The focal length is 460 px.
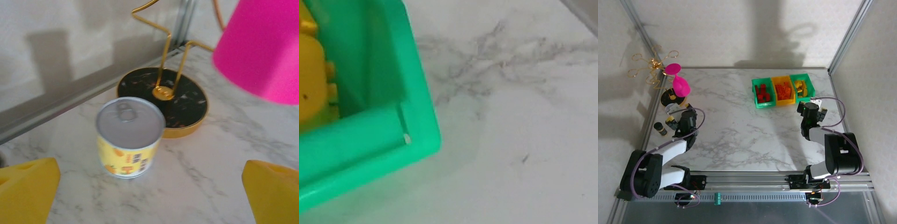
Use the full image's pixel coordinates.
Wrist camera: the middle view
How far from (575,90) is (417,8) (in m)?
0.123

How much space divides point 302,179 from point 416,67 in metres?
0.066

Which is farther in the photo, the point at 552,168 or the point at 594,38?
the point at 594,38

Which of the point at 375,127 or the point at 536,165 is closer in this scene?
the point at 375,127

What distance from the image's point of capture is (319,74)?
219 millimetres

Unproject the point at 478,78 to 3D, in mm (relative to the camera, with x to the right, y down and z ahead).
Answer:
(18, -21, 279)

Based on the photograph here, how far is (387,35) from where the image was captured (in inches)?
7.58

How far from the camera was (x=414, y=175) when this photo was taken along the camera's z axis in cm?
22.7

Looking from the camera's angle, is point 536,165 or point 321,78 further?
point 536,165

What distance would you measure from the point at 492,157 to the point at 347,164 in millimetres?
83

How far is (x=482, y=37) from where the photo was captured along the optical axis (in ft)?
1.003

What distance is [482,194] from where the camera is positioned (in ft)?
0.732

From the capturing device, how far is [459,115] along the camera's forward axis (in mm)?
256

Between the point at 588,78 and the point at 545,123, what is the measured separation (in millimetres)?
52

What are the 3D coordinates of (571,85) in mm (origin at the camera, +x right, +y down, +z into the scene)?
(75, -17, 282)

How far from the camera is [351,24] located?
22.0 centimetres

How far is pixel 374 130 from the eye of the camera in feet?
0.628
